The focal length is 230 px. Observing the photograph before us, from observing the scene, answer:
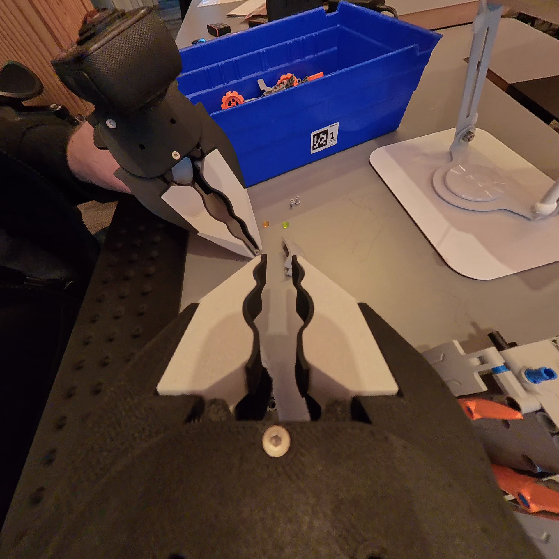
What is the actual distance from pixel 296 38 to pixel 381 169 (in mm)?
268

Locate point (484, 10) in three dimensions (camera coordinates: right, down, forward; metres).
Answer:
(0.172, -0.226, 0.196)

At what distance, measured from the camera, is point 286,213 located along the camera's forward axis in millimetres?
296

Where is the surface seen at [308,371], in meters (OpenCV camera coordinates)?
(0.009, 0.028, 0.071)

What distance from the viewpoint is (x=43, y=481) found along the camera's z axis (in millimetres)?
163

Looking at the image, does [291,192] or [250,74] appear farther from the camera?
[250,74]

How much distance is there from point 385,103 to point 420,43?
0.066 metres

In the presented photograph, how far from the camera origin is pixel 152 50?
0.102 m

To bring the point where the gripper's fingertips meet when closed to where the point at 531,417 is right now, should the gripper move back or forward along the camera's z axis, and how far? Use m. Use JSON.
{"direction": "back", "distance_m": 0.053}

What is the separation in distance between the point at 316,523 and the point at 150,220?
0.317 metres

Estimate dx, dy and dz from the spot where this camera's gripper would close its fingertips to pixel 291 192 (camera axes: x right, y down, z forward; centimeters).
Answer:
(1.5, -10.2, 16.1)

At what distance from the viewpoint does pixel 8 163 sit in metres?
0.222

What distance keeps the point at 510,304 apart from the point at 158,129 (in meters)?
0.328

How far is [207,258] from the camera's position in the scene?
0.273 meters

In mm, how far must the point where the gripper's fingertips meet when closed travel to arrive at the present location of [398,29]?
371

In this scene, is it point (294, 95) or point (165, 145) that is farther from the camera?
point (294, 95)

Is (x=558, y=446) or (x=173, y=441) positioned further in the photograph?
(x=558, y=446)

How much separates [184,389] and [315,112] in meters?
0.317

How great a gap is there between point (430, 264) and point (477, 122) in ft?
0.902

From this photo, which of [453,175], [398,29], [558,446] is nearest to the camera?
[558,446]

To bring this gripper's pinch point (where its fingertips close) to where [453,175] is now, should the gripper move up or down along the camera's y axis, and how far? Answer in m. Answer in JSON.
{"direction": "up", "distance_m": 0.109}

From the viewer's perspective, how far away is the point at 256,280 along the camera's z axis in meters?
0.108

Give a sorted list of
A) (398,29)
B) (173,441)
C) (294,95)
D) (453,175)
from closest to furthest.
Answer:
(173,441), (294,95), (453,175), (398,29)

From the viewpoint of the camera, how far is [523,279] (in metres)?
0.219

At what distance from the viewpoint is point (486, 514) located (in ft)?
0.142

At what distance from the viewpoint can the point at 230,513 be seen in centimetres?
4.0

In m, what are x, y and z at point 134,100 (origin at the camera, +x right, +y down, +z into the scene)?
(-0.066, -0.081, 0.107)
